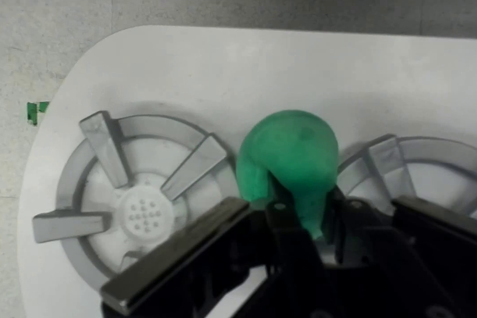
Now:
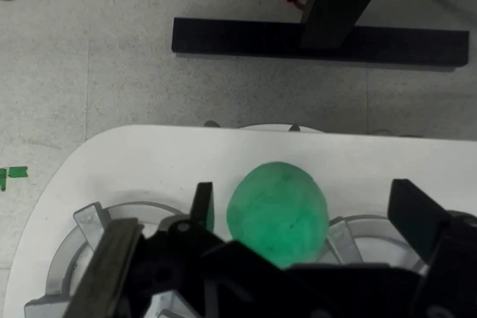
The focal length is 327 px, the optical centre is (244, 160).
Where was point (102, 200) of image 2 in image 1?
[111, 110]
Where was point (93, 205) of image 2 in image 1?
[100, 114]
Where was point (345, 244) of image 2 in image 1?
[393, 166]
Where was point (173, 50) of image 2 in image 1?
out of view
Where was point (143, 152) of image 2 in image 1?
[157, 58]
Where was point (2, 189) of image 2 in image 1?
[34, 124]
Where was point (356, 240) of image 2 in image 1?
[408, 166]
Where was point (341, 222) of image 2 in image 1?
[391, 139]
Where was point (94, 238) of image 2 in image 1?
[103, 151]
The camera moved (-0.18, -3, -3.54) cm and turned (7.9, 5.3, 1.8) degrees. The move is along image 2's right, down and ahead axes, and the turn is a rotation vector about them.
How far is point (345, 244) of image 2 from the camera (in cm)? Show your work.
Match in image 1: (393, 166)
Lens distortion: small
With the camera's turn undone = (393, 166) rotated by (-7.9, -5.3, -1.8) degrees = (360, 206)
Shift in y = 206 - 244 = -38 px
Pixels from centre = 206 - 160 = 46 px
Depth = (focal length * move down - pixels from centre * move ahead) / shift = (327 * (-3) - 46 * (-3.54)) / (-38) = (-981 - (-162.84)) / (-38) = -818.16 / (-38) = 21.5 cm
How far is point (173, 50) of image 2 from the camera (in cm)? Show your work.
Match in image 1: out of view, so can't triangulate
Depth: about 69.6 cm
